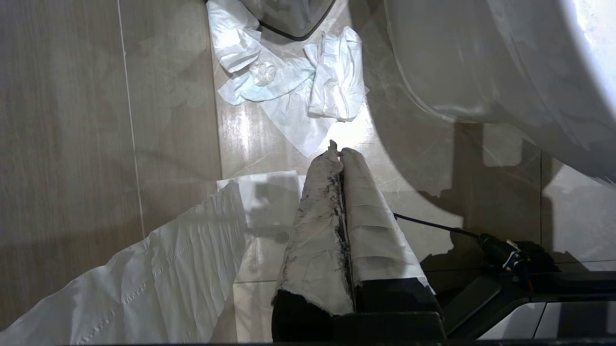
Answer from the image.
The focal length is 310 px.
How far is the surface at (174, 203) from where the picture was taken, in mm? Answer in JSON.
Answer: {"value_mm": 414}
Which is closer to where the photo was taken from, the surface at (413, 35) or the paper strip seen at (158, 278)? Answer in JSON.
Answer: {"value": "paper strip seen at (158, 278)"}
Identify whichever of the surface at (546, 173) and the surface at (90, 180) lies farther from the camera. Answer in JSON.
Answer: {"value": "surface at (546, 173)"}
Which of the surface at (29, 267) or the surface at (460, 100) is the shorter distance from the camera? Answer in JSON.
Answer: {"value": "surface at (29, 267)"}
Tell me the distance between the surface at (90, 180) and the paper strip seen at (158, 278). In mm, please. Answer in JSON.
Answer: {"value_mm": 136}
Tell me how far into the scene the surface at (182, 287) sits, measured from the camera. In mm, please. Answer in JSON.
Answer: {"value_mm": 216}
